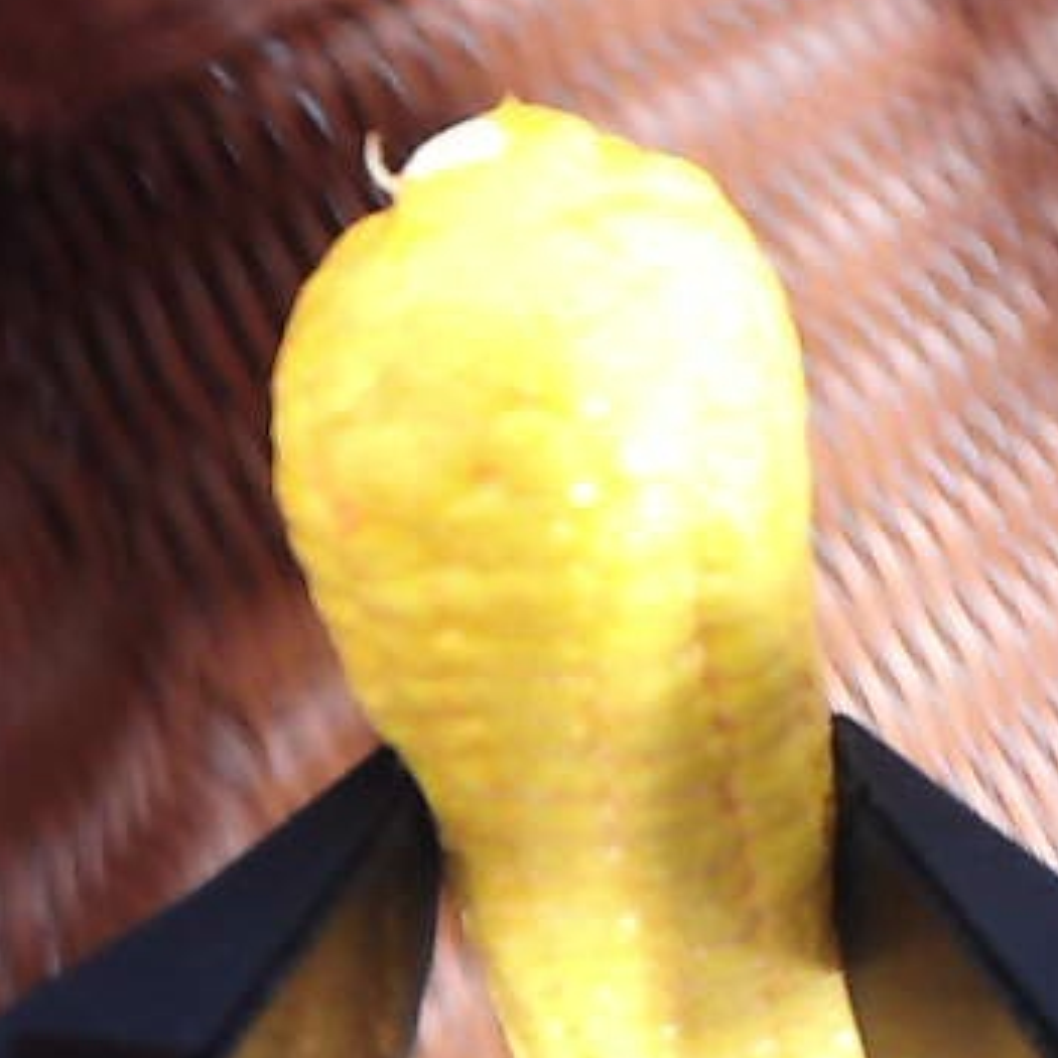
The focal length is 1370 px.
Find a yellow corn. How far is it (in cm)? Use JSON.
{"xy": [545, 482], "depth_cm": 11.4}
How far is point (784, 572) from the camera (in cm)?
12.7
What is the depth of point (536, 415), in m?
0.113
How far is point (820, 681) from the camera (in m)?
0.137
